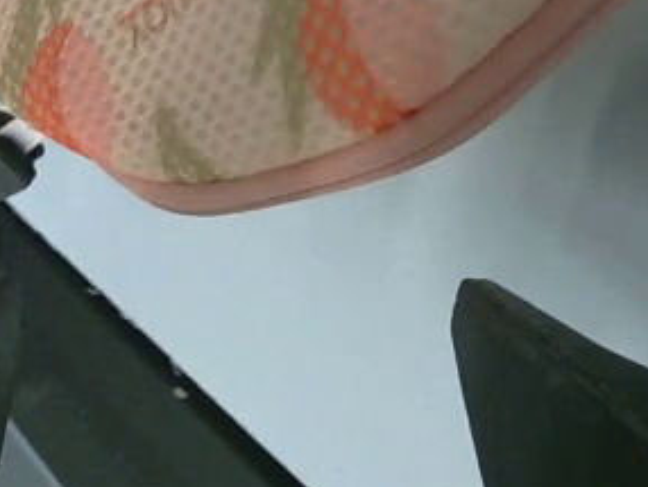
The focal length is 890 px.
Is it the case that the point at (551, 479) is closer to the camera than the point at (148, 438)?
yes
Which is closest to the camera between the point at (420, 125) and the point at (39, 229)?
That would be the point at (420, 125).
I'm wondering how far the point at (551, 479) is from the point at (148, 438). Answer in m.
Looks like 0.237 m.
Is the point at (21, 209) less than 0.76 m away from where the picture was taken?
yes
